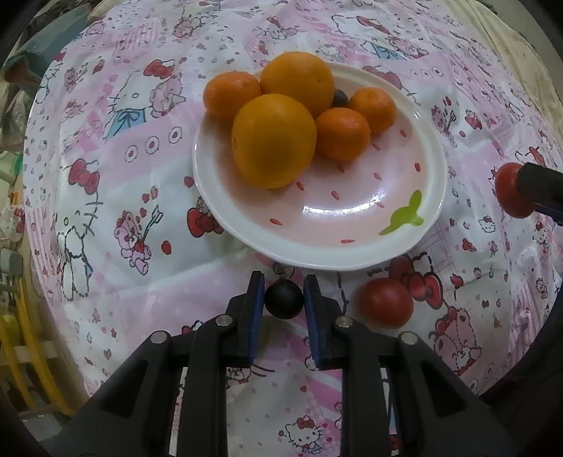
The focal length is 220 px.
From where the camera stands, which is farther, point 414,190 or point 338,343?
point 414,190

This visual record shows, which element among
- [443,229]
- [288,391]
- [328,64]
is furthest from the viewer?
[328,64]

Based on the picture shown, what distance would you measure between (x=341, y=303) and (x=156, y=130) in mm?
209

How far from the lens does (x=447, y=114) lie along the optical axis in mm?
174

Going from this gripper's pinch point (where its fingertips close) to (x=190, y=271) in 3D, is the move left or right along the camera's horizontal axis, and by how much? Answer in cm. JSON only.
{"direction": "left", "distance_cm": 6.4}

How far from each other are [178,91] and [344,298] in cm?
23.7

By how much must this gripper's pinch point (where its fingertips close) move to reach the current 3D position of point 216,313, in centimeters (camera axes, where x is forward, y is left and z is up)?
(0.1, 4.4, -2.4)

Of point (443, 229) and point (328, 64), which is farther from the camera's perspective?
point (328, 64)

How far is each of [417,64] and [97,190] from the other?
1.282 ft

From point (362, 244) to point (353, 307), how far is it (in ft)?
0.145

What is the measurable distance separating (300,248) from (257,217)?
1.38 inches

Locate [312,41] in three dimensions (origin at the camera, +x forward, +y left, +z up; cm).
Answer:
(19.4, -3.7, 22.8)

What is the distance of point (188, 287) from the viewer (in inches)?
5.37

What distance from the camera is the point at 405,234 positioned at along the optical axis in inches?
4.79

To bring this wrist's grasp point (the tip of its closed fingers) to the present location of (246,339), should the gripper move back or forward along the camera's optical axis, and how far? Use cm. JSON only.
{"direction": "back", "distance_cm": 5.9}

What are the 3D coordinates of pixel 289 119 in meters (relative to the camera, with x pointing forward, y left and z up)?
(0.112, -0.004, 0.060)

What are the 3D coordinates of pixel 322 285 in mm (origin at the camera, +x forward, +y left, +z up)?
(138, -26, -40)

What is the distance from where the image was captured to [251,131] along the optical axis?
114 mm

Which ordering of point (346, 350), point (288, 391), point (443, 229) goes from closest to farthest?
point (346, 350), point (288, 391), point (443, 229)

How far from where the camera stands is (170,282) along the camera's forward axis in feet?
0.448

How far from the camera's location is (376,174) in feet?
0.523

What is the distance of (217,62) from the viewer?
0.585 feet

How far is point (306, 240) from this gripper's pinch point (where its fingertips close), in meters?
0.030

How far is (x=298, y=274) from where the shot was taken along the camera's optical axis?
0.455 feet

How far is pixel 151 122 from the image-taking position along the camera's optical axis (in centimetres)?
16.1

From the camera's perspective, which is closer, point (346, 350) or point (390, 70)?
point (346, 350)

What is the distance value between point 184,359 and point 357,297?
0.373 feet
